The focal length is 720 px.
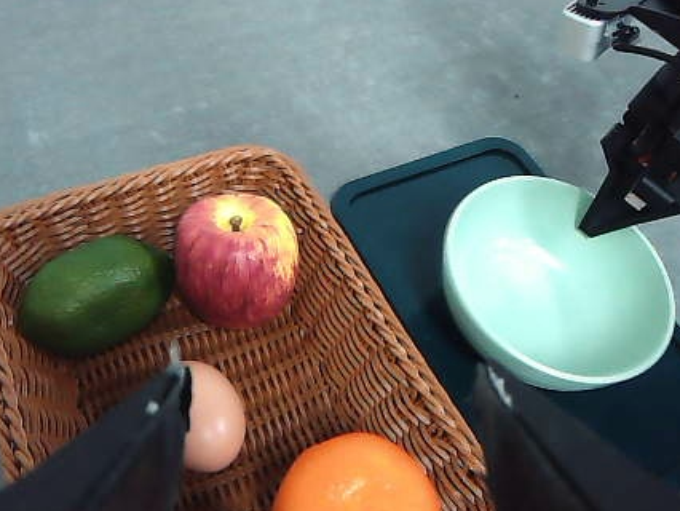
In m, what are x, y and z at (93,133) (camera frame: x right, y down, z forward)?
(-0.184, -0.091, 0.538)

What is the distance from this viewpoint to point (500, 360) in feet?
1.35

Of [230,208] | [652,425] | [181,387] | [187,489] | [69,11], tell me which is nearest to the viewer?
[181,387]

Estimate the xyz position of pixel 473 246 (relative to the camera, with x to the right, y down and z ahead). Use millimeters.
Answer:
(87, -6, 475)

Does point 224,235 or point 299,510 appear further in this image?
point 224,235

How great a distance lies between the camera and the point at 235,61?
60.4 centimetres

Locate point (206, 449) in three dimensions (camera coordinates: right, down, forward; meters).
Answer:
(-0.065, 0.094, 0.359)

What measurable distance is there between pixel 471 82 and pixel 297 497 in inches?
16.07

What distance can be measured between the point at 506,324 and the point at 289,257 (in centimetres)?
15.5

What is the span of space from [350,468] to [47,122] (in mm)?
361

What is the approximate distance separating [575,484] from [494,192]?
0.39 meters

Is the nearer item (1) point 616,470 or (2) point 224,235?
(1) point 616,470

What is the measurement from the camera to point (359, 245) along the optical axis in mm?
495

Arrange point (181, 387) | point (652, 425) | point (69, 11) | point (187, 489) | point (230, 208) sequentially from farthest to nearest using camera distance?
1. point (69, 11)
2. point (652, 425)
3. point (230, 208)
4. point (187, 489)
5. point (181, 387)

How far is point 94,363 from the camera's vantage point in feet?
1.36

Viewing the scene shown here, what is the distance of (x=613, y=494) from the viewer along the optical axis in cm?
8.6

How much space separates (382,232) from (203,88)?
0.20 metres

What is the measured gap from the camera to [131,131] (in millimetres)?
542

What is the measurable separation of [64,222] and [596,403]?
332 mm

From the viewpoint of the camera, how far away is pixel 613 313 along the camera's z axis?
449 millimetres

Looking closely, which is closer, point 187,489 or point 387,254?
point 187,489

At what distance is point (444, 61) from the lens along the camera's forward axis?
0.63 metres

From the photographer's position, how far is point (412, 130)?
0.57 metres
